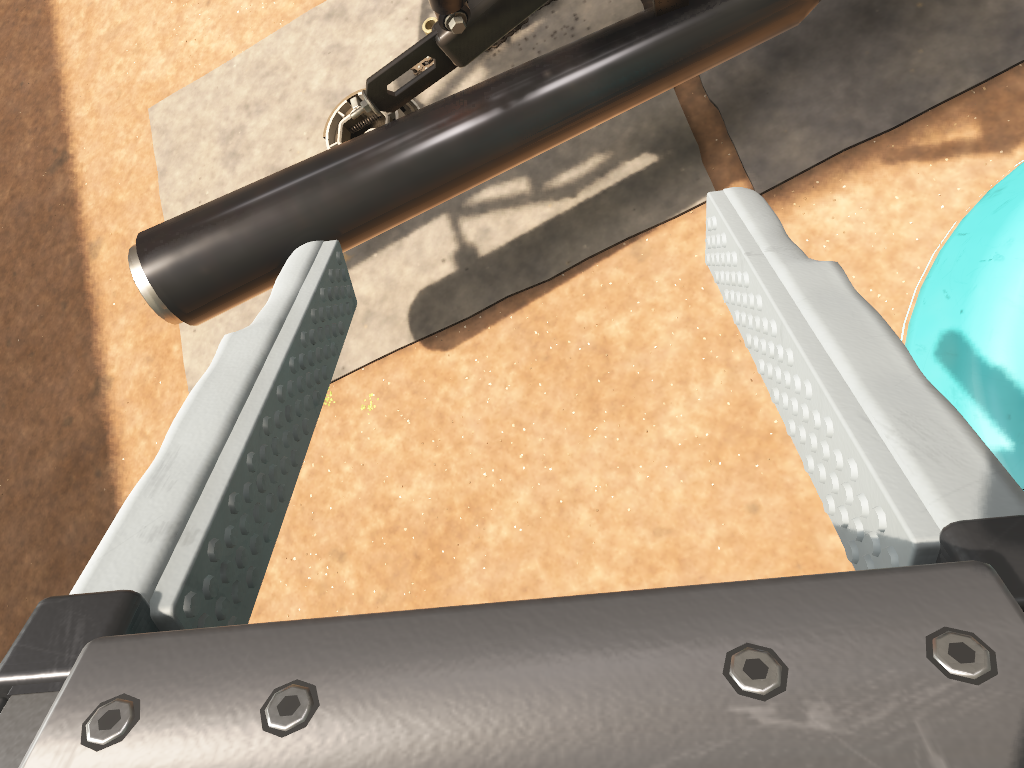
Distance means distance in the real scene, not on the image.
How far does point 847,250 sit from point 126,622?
2.771 ft

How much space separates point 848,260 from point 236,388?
805 mm

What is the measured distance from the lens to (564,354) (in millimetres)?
882

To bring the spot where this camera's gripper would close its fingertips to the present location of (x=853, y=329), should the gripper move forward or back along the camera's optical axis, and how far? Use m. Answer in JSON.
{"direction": "back", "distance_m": 0.058}

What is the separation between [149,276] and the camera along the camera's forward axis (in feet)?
2.058

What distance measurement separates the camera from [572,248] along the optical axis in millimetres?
903

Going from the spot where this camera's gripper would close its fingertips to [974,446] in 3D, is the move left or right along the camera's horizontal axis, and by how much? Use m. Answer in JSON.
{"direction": "right", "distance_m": 0.052}

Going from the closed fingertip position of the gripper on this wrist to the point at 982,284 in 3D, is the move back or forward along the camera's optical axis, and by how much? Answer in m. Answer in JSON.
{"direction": "forward", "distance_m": 0.228}

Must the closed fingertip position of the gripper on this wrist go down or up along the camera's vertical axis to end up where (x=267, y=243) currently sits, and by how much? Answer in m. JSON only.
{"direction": "up", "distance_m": 0.091}

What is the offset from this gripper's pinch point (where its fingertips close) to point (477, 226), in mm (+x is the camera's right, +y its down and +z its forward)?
(-48, -176, 791)

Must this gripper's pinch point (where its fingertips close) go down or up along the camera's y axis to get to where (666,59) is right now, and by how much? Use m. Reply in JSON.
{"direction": "up", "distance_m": 0.249}

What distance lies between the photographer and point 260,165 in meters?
1.109

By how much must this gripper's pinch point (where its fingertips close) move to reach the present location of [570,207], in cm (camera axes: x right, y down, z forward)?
(7.1, -19.1, 75.1)

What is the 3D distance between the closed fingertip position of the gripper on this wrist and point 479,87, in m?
0.521

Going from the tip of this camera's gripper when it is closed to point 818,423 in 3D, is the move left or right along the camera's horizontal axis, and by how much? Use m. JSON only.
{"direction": "right", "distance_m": 0.040}

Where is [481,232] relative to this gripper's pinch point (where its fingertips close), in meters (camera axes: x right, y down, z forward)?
(-0.042, -0.167, 0.787)

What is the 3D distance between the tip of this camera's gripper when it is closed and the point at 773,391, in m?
0.068

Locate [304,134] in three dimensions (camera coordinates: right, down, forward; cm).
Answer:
(-31.1, -37.4, 109.3)

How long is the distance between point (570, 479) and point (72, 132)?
3.607ft

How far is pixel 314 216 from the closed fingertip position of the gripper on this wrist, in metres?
0.508
